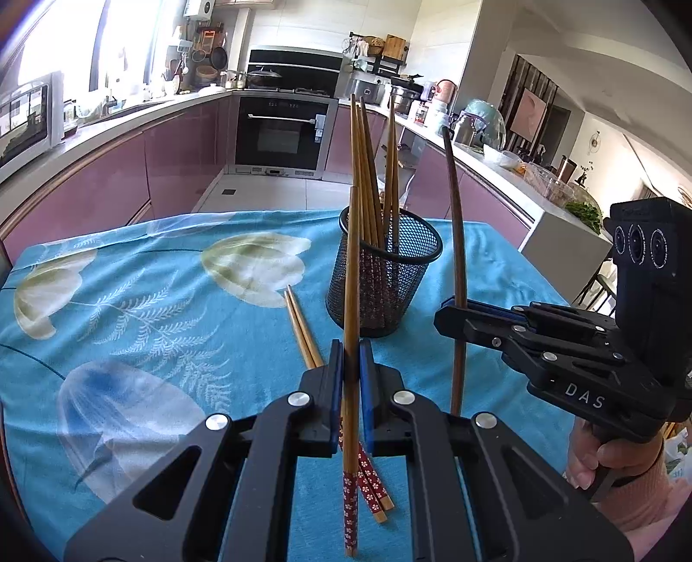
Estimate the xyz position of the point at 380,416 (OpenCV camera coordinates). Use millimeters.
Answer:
(10, 43, 75)

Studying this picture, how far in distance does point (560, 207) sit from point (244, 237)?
1.013 m

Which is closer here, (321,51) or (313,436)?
(313,436)

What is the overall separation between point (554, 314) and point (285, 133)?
238.0 cm

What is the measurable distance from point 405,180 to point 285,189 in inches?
40.90

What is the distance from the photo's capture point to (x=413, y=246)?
0.813 feet

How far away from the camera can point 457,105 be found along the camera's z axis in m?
1.399

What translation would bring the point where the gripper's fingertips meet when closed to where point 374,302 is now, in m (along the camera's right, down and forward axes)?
(0.022, -0.015, 0.095)

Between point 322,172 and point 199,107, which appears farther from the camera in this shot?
point 322,172

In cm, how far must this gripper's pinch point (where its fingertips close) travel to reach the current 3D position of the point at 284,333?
11.8

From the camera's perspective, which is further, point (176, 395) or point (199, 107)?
point (199, 107)

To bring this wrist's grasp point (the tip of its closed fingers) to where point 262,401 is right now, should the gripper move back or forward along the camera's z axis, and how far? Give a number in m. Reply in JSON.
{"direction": "forward", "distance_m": 0.049}

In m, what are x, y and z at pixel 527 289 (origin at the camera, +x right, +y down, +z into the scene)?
(0.303, 0.018, 0.377)

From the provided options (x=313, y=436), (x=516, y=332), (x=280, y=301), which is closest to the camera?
(x=313, y=436)

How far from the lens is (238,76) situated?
6.009 feet

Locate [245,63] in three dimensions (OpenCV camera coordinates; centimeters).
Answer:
(-101.1, -210.2, 180.2)

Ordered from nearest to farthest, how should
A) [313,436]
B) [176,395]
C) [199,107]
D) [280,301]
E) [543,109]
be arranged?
[313,436] < [176,395] < [280,301] < [199,107] < [543,109]

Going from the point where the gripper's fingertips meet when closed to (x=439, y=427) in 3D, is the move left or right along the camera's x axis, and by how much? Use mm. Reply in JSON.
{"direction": "right", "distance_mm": 26}

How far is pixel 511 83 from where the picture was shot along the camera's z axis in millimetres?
2270

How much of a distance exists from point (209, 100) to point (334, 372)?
185.3cm

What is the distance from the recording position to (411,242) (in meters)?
0.250

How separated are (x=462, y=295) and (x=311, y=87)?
2.691m

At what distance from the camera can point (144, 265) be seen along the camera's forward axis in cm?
24.0

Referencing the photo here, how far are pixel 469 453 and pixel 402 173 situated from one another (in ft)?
5.804

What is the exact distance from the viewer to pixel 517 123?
2.635 meters

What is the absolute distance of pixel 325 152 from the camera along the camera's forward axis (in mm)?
2198

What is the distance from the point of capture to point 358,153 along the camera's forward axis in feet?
0.734
